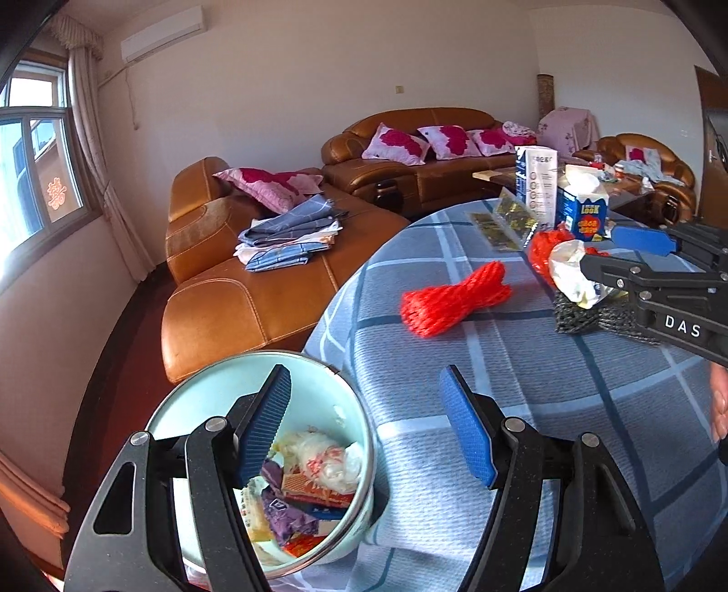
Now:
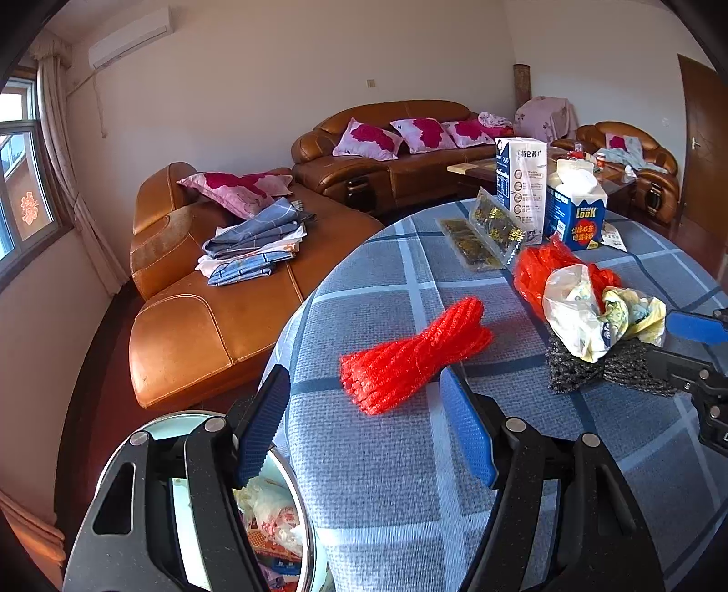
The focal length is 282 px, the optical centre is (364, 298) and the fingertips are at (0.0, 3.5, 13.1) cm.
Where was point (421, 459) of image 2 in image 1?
[463, 369]
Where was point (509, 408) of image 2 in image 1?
[525, 342]
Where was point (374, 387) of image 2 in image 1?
[427, 314]
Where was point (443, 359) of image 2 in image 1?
[476, 301]
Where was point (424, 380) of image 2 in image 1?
[462, 314]
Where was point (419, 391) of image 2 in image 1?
[458, 323]
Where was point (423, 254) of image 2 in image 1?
[456, 237]
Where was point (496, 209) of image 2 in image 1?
[515, 204]
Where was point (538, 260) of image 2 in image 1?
[546, 239]
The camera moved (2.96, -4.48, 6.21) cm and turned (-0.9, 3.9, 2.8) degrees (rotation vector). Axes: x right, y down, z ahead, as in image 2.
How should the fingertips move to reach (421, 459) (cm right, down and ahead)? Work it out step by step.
Same point in image 1: (463, 369)
Lens distortion: too large to triangulate
Depth by eye ≈ 13.6 cm
Right of the camera ≈ 3.1 cm
Down from the camera ≈ 8.9 cm
Offset = (right, down, depth) − fingertips = (3.1, 8.9, 13.6) − (0.0, 3.5, 13.1) = (3.1, 5.4, 0.5) cm
Would closing now pinch that exact spot? no
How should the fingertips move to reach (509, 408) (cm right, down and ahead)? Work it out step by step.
Same point in image 1: (525, 342)
Lens distortion: too large to triangulate
Depth by eye ≈ 15.3 cm
Right of the camera ≈ 9.3 cm
Down from the camera ≈ 7.0 cm
Offset = (right, down, depth) − fingertips = (9.3, 7.0, 15.3) − (0.0, 3.5, 13.1) = (9.3, 3.5, 2.2) cm
Would closing now pinch that exact spot? no
